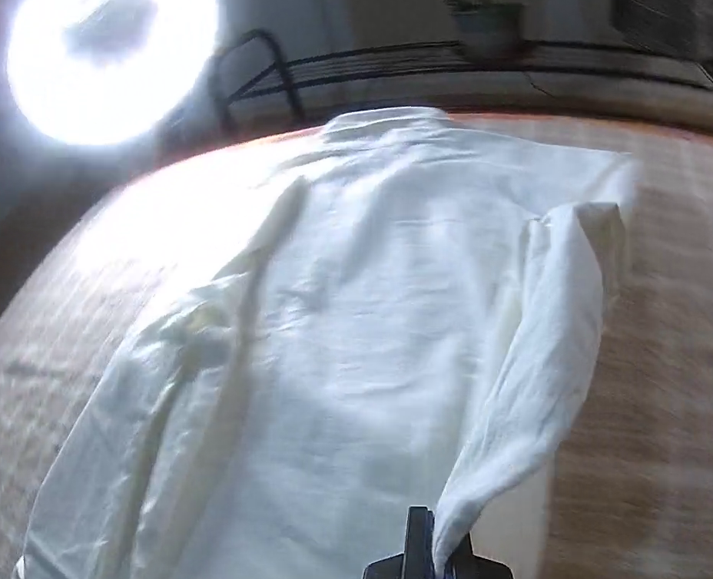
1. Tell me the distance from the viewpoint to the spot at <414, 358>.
The camera is 203 mm from the spot at <414, 358>.
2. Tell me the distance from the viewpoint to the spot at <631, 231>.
The camera is 259 mm from the spot at <631, 231>.
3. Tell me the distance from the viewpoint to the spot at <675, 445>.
The camera is 157 mm from the spot at <675, 445>.
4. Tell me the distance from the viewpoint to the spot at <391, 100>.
The camera is 1254 mm from the spot at <391, 100>.
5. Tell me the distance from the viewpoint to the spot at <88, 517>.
The camera is 188 mm from the spot at <88, 517>.
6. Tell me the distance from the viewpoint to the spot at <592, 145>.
The camera is 348 mm from the spot at <592, 145>.
